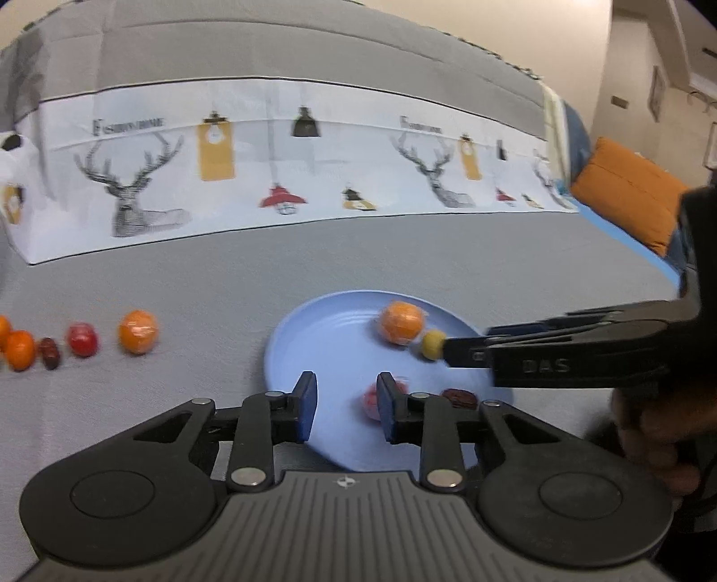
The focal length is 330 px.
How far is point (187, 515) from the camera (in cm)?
4.5
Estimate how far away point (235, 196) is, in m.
0.500
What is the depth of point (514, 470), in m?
0.058
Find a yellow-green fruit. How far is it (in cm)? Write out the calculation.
Position in the image: (431, 346)
Opposite edges: (429, 359), (436, 329)
Apparent size = sqrt((436 - 429)**2 + (359 - 329)**2) = 31 px
Actual size ~ 2.7 cm
Depth = focal length * actual size / apparent size = 330 * 2.7 / 31 = 28.7 cm
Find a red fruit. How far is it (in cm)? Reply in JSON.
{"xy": [83, 342], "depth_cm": 21.7}
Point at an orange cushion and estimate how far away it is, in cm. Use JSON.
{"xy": [621, 185], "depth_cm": 100.2}
